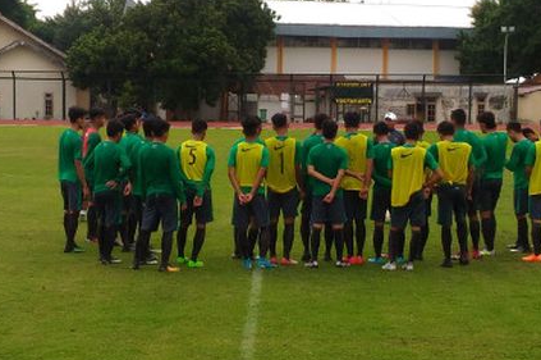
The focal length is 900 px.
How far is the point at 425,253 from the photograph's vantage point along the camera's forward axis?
1192 centimetres

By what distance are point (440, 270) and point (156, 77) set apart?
42655 mm

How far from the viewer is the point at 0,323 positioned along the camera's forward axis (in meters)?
8.26

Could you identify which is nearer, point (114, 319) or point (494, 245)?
point (114, 319)

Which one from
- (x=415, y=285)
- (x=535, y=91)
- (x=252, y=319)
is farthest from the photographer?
(x=535, y=91)

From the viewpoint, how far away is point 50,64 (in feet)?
194

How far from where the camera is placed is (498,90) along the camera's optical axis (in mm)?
55740

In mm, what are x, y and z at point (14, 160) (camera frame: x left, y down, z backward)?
(7010, -533, -25085)

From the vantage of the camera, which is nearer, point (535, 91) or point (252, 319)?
point (252, 319)

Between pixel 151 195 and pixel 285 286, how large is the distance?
6.35ft

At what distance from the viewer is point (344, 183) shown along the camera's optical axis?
11.0 metres

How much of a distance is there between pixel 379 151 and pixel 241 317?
3.48 m

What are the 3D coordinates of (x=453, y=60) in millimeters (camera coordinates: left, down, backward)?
(-14226, -9258, -68791)

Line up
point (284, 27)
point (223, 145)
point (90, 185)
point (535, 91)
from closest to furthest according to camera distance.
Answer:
point (90, 185) → point (223, 145) → point (535, 91) → point (284, 27)

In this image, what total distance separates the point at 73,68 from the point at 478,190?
146 ft

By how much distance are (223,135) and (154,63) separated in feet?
51.7

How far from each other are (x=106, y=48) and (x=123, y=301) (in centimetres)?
4423

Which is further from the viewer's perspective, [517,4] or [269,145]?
[517,4]

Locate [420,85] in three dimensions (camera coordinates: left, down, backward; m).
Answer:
(-9.86, -6.24, -58.46)

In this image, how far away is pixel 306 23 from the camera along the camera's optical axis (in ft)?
220

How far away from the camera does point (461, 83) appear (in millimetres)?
56157

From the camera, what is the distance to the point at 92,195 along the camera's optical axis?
11557 millimetres

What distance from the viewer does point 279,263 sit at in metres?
11.0
